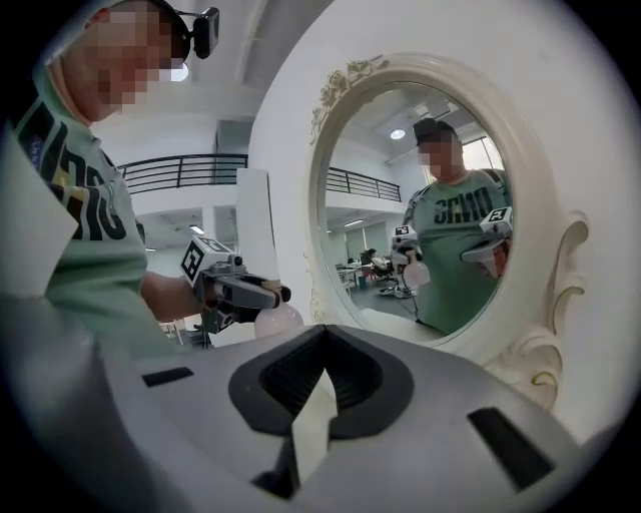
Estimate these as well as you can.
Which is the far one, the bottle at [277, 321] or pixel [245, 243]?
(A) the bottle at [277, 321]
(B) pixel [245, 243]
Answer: (B)
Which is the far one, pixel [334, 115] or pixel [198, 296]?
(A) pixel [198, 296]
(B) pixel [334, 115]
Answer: (B)
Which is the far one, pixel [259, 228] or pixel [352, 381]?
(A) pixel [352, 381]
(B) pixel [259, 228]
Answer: (B)
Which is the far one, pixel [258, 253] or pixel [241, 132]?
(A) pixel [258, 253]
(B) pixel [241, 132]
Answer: (B)
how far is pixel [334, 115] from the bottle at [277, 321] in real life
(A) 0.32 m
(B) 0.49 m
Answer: (B)
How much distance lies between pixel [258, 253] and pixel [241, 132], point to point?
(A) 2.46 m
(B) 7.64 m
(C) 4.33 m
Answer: (C)
